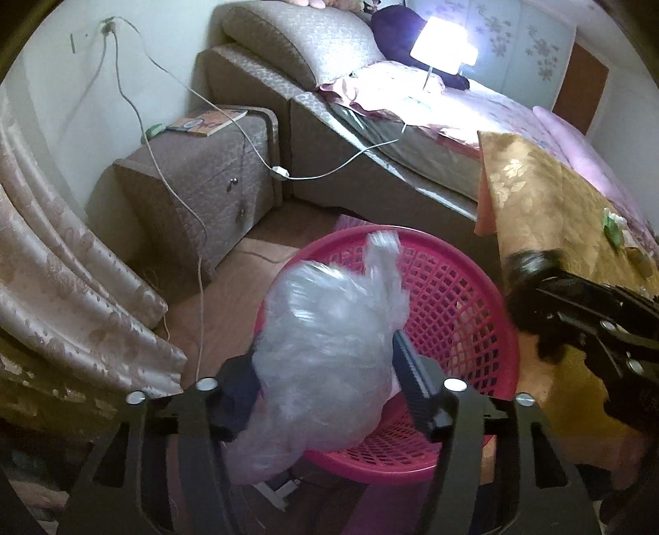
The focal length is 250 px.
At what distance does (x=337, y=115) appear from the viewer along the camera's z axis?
721 mm

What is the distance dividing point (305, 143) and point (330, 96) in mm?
192

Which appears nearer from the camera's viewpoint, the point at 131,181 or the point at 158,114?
the point at 131,181

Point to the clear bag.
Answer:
[330, 362]

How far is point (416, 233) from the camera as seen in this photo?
0.225m

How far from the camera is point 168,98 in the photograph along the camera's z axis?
2.001 ft

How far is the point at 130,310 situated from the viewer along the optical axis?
54.3 cm

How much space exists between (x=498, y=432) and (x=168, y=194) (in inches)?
26.50

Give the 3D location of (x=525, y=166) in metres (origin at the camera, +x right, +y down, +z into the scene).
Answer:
(0.267, -0.145, 0.245)

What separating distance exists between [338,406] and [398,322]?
1.87 inches

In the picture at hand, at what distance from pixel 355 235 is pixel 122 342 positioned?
0.508m

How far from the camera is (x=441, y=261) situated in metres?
0.225

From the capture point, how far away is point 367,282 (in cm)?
11.9

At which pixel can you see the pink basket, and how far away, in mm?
(461, 296), 221 mm

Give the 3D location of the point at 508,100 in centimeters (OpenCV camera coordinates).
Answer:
(147.1, -141.9, 131.8)

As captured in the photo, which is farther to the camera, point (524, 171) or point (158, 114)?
point (158, 114)

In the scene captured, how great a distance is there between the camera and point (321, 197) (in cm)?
96.5

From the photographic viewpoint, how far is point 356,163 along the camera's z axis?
772 mm

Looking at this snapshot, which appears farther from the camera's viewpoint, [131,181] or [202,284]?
[202,284]
